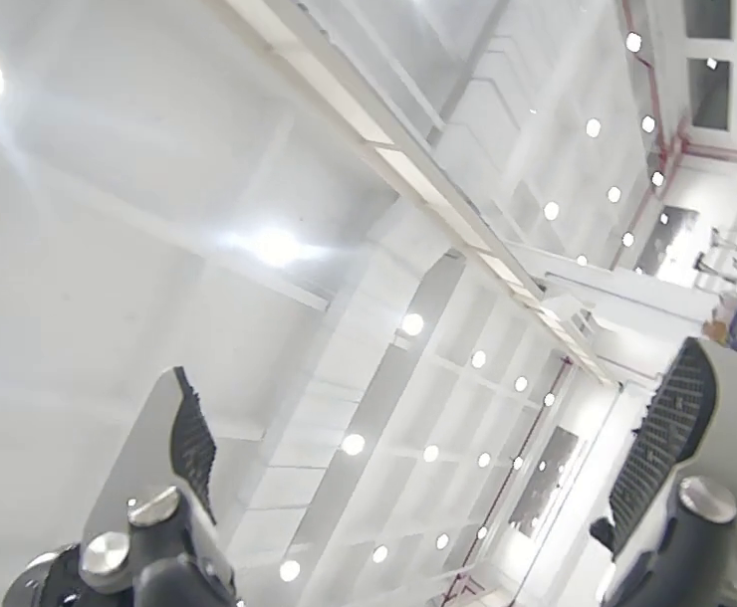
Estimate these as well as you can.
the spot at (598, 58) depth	5.42 m
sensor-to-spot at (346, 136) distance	3.43 m
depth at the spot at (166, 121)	2.90 m
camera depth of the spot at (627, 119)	6.28 m
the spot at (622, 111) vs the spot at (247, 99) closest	the spot at (247, 99)
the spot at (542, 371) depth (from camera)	6.79 m
